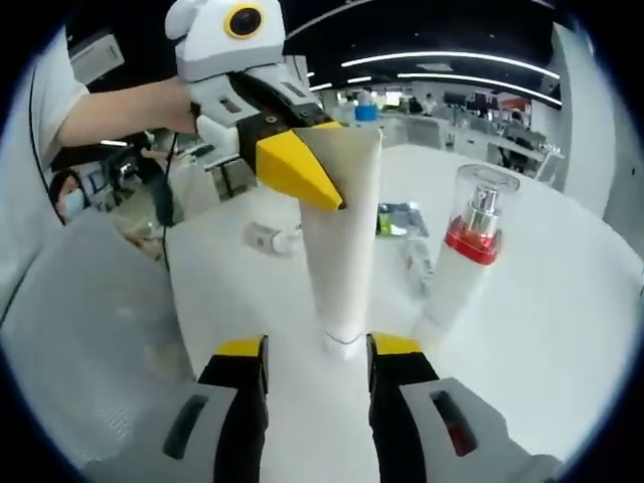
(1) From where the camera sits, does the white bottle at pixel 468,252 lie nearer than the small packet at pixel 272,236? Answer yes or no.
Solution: yes
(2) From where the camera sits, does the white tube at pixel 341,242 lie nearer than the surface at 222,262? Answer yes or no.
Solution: yes
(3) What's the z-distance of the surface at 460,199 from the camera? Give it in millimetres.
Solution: It's about 112 mm away.
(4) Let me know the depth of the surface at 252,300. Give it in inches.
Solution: The camera is 10.2 in from the surface at 252,300.
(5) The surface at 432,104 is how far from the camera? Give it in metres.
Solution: Estimated at 4.096 m.
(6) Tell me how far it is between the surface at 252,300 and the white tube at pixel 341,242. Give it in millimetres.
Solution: 189 mm or so.
